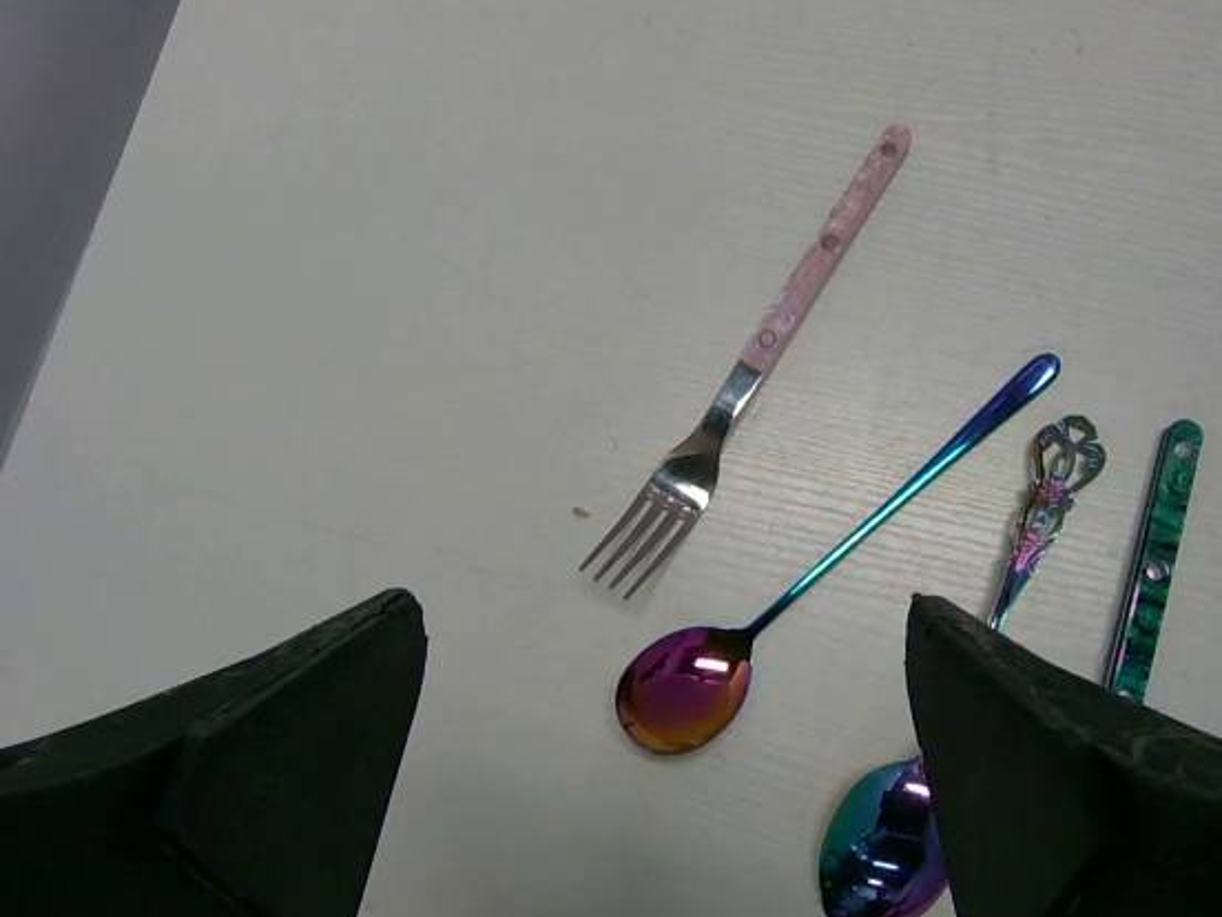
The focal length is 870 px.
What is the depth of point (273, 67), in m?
0.388
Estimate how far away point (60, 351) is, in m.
0.376
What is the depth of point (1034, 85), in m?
0.346
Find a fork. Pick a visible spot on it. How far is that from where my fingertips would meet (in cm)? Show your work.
Where the fingertips would meet: at (660, 613), depth ~ 14.9 cm
Fork: at (667, 508), depth ~ 33.2 cm
Forward = object depth - fingertip depth = 33.2 - 14.9 = 18.3 cm
Right of the fingertips ~ -0.4 cm
Down from the fingertips ~ -1.9 cm
Distance = sqrt(forward**2 + right**2 + down**2) = sqrt(18.3**2 + (-0.4)**2 + (-1.9)**2) = 18.4 cm
